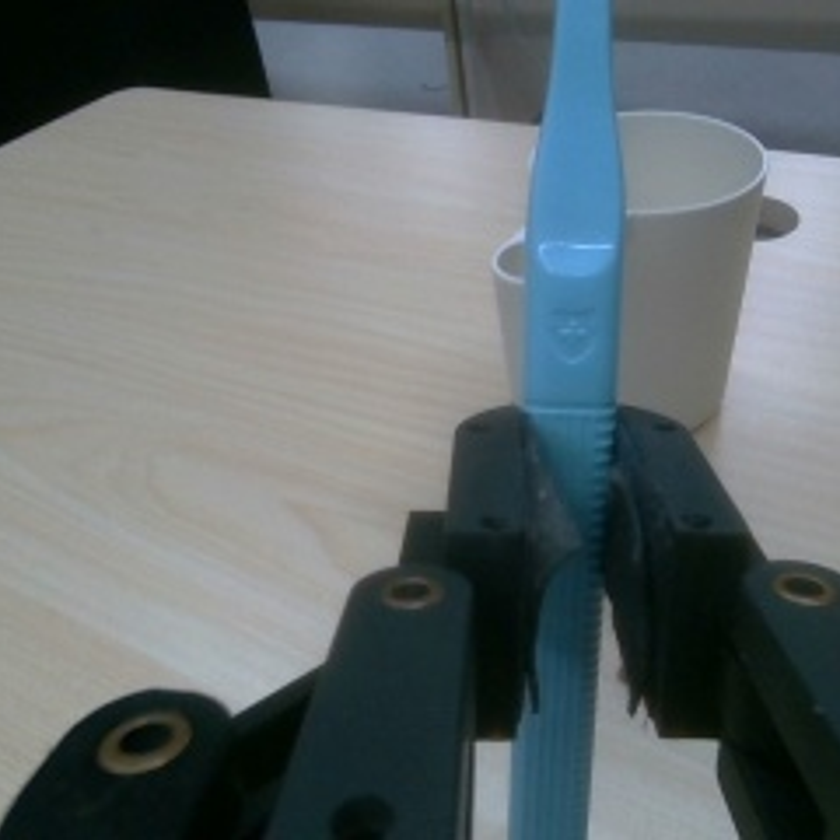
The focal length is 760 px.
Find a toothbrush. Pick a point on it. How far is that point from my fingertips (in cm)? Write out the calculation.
Where the fingertips would meet: at (556, 464), depth ≈ 11.2 cm
Toothbrush: at (575, 194), depth ≈ 9.0 cm
Forward = object depth - fingertip depth = 9.0 - 11.2 = -2.2 cm
Right of the fingertips ≈ 0.1 cm
Down from the fingertips ≈ -3.3 cm
Total distance = √(forward² + right² + down²) = √((-2.2)² + 0.1² + (-3.3)²) = 4.0 cm
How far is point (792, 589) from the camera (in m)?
0.072
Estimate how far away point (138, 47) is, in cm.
126.2
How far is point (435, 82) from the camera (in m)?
2.341
